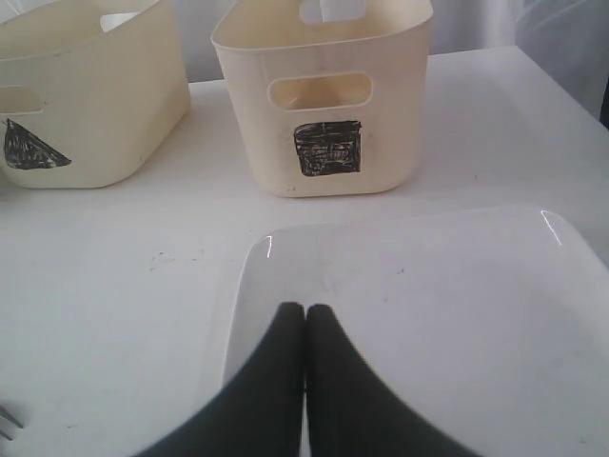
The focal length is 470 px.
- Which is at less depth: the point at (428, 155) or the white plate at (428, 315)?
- The white plate at (428, 315)
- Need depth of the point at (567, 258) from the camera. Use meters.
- Approx. 0.343m
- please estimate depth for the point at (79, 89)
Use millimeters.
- Approx. 428mm
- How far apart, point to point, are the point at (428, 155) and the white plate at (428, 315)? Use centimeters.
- Approx. 21.3cm
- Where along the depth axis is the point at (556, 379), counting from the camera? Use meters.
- Approx. 0.273m
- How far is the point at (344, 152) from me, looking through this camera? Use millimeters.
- Approx. 405mm
